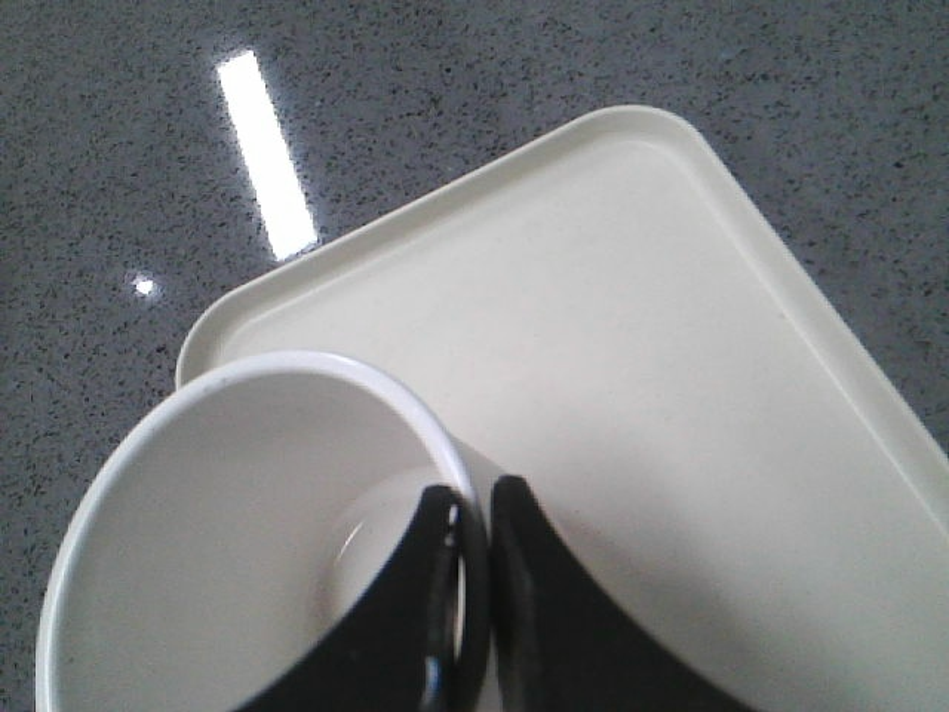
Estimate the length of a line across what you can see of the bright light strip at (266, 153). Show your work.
Real span ≈ 2.1 cm
Edge pixels: (244, 161), (286, 148)
Span in pixels = √((286 − 244)² + (161 − 148)²) = 44 px
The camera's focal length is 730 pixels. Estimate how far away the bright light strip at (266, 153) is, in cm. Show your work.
Distance from the camera = focal length × real span / span in pixels = 730 × 2.1 / 44 = 34.8 cm
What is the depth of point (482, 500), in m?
0.109
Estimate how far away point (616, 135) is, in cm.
28.9
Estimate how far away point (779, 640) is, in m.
0.210
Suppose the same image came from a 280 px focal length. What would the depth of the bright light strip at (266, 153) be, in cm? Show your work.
Distance from the camera = focal length × real span / span in pixels = 280 × 2.1 / 44 = 13.4 cm
